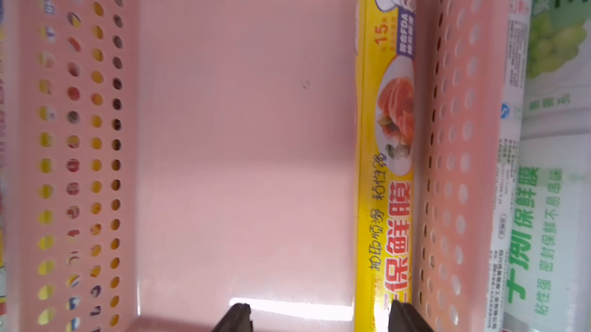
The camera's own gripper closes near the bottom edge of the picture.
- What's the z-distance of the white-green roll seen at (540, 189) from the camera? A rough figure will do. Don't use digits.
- fifteen centimetres
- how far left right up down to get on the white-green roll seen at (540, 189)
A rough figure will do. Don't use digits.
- right thirteen centimetres / up one centimetre
